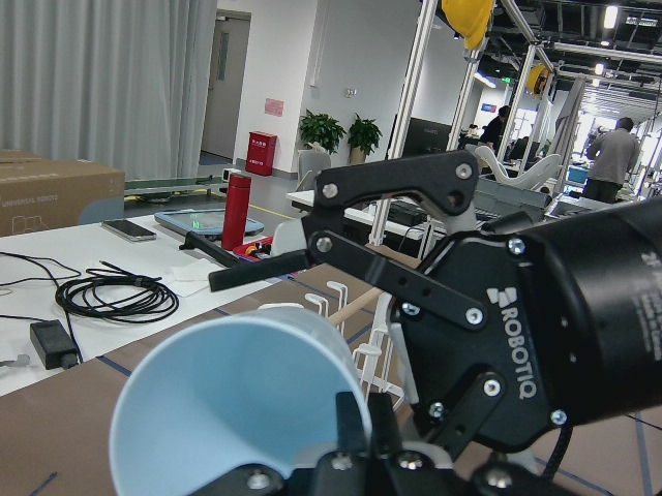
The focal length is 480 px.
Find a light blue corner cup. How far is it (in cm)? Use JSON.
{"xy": [235, 392], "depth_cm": 20.4}
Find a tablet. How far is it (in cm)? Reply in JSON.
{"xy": [205, 222], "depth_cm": 149.2}
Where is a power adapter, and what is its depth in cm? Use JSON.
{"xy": [54, 345], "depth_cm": 75.9}
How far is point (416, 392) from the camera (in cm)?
17.0
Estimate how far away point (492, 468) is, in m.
0.109
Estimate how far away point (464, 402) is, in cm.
16.3
